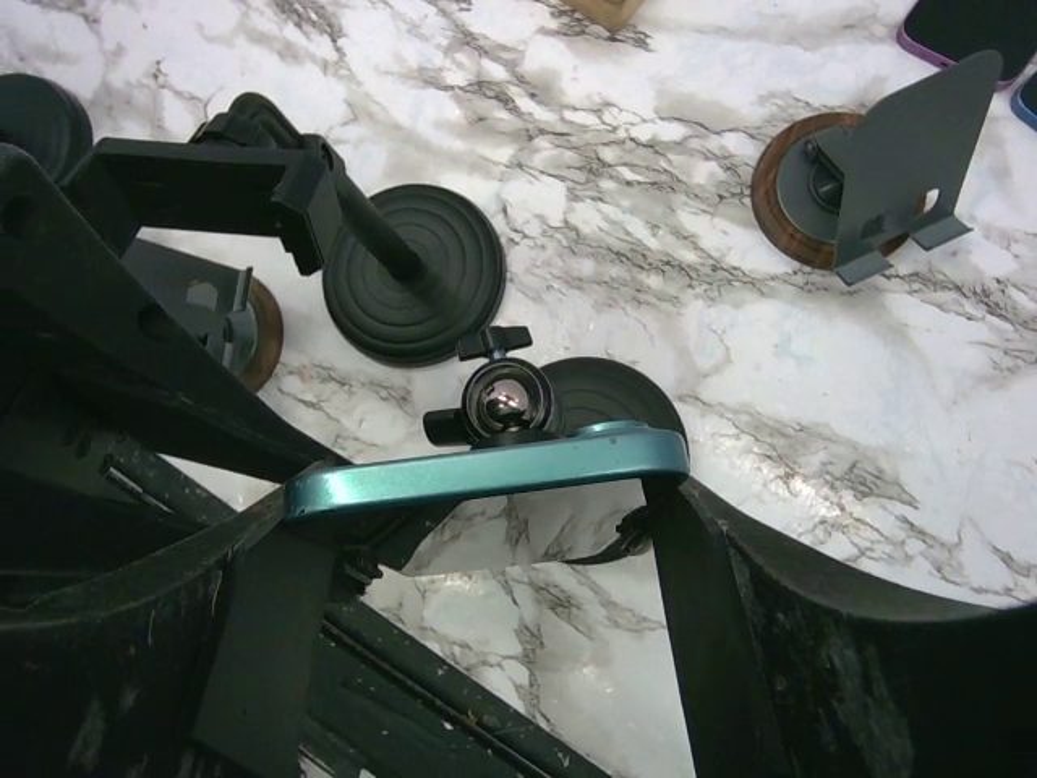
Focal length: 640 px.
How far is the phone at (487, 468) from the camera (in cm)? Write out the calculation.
Physical span ≈ 6.8 cm
Edges: (289, 490), (684, 448)
Apparent span = √((684 − 289)² + (490 − 448)²) = 397 px
Depth = focal length × physical span ÷ apparent span = 640 × 6.8 ÷ 397 = 11.0 cm
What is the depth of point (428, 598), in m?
0.36
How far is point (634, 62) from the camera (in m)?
0.39
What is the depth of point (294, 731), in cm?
11.4
